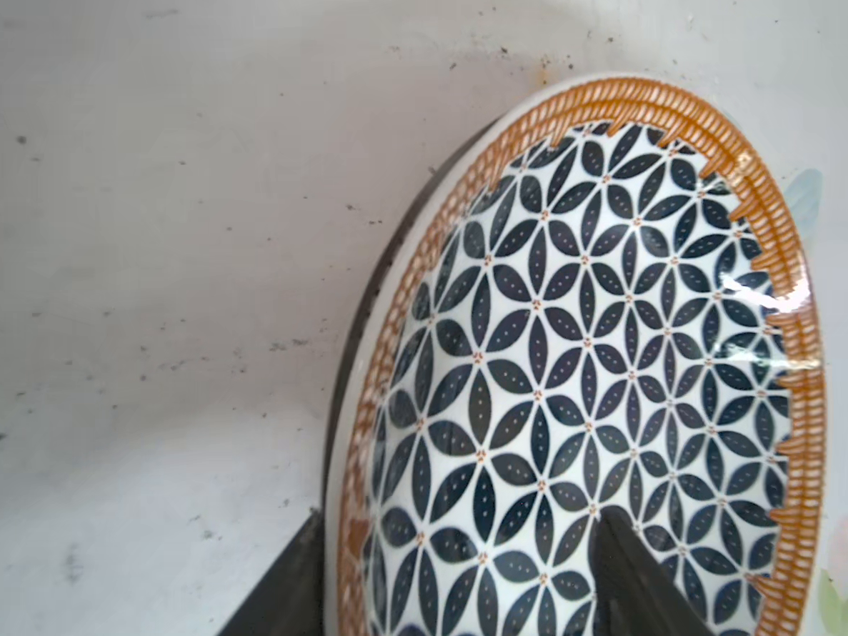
| left/right shift for the geometric-patterned plate at (586, 363) | 4 centimetres to the right |
| forward fingertip travel left to the geometric-patterned plate at (586, 363) | 8 centimetres |
